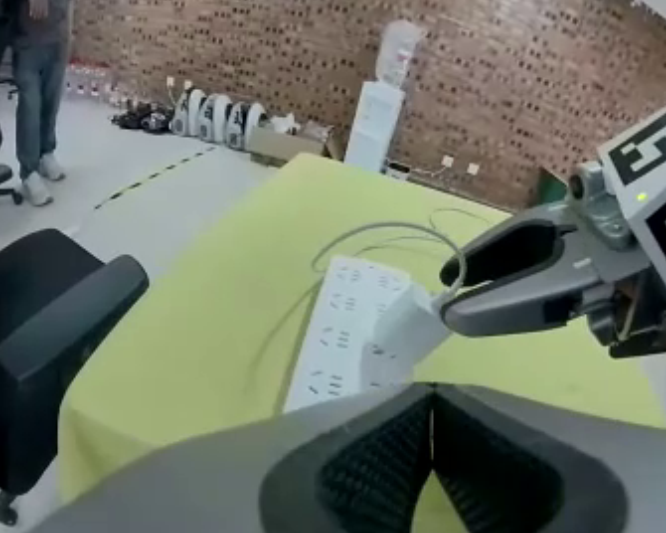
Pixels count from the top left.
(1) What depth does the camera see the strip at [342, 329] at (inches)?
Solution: The strip at [342, 329] sits about 9.8 in away.
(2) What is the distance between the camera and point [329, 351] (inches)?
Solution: It's about 9.1 in away.
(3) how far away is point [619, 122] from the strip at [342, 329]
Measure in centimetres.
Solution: 312.7 cm
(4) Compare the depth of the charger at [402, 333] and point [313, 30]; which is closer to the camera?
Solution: The charger at [402, 333], by the look of it.
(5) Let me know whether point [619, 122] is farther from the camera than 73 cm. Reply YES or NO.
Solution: YES
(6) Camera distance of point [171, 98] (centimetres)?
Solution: Maybe 279.2 cm.
